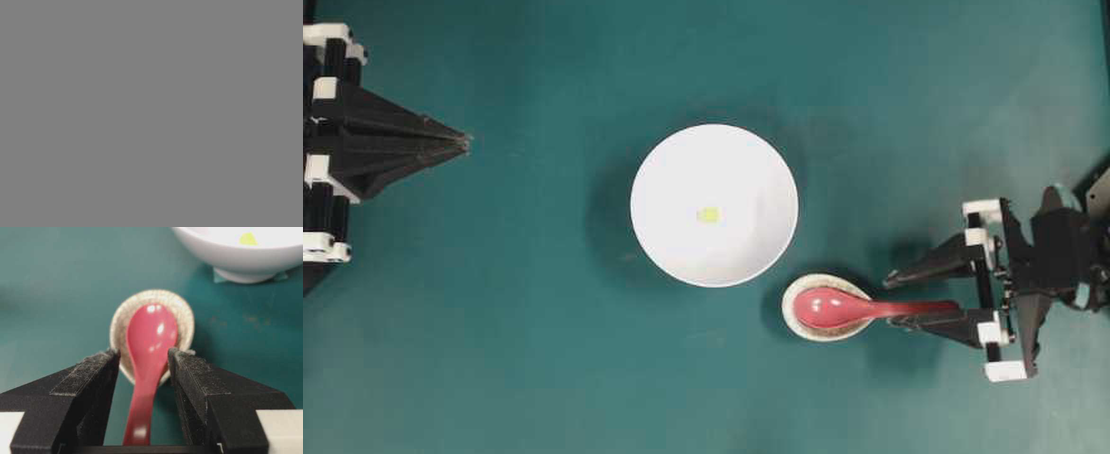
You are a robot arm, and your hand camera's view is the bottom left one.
- How much distance separates the camera from pixel <147, 245>?
- Around 343 mm.
- Please tell me the depth of the bowl near <236, 258> as seen from the camera.
- Around 222 mm.
- which is nearer, pixel <56, 246> or the speckled dish near <120, 319>
- The speckled dish near <120, 319>.
- What distance separates the spoon near <150, 333> from the camera?
- Around 231 mm.
- distance camera pixel <260, 317>
- Around 260 mm.
- How far is pixel <297, 370> from me, looking through this camera?
- Around 225 mm.
- What's the depth of pixel <267, 334> in this frame?
- Around 248 mm.
- How far away from the viewer does pixel <254, 335> sit?
- Around 249 mm.
